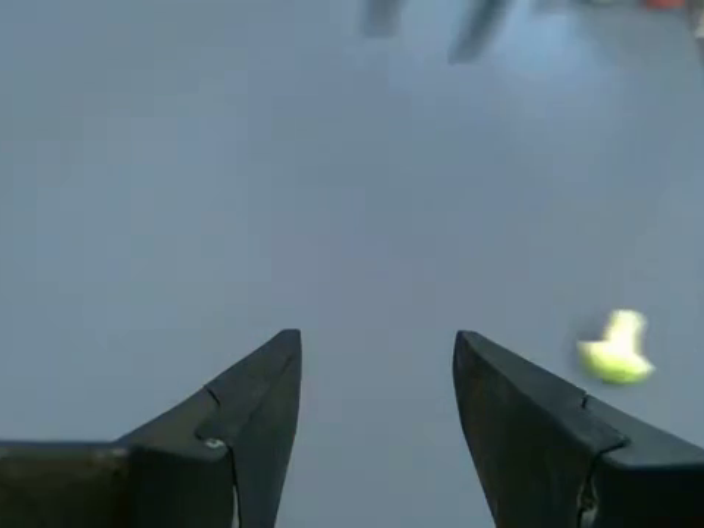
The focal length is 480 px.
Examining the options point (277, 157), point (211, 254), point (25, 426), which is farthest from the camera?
point (277, 157)

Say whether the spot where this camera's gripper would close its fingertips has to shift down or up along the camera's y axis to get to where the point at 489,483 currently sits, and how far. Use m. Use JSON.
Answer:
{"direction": "down", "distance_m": 0.018}

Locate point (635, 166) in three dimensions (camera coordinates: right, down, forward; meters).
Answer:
(0.207, -0.071, 0.360)

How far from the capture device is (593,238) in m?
0.322

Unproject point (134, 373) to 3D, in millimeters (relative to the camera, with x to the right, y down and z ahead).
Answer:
(-105, 53, 221)

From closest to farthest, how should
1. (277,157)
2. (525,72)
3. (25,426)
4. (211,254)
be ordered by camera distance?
(25,426)
(211,254)
(277,157)
(525,72)

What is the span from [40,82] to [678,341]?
0.420 m

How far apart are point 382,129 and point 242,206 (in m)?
0.110

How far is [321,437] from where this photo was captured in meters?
0.229

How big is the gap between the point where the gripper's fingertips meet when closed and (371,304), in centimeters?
15.5

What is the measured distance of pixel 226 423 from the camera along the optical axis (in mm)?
63

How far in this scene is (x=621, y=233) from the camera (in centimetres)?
32.9

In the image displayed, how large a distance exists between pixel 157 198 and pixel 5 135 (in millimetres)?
94

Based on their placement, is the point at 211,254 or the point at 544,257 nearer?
the point at 211,254

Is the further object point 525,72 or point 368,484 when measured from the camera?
point 525,72

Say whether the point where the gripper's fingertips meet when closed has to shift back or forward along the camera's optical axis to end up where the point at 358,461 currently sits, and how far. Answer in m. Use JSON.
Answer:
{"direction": "forward", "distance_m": 0.119}

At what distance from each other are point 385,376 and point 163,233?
0.464 feet

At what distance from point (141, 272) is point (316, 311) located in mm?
94

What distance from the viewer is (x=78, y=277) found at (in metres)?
0.233

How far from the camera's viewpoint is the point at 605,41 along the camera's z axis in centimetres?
41.5

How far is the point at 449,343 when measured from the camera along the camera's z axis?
266 millimetres

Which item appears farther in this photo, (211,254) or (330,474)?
(211,254)

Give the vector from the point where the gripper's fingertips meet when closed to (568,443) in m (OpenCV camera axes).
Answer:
(0.024, 0.002, -0.050)

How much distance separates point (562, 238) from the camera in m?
0.316

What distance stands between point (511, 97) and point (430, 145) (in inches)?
3.46

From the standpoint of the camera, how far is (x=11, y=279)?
22.5cm

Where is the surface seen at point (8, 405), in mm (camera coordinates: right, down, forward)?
(-155, 64, 202)
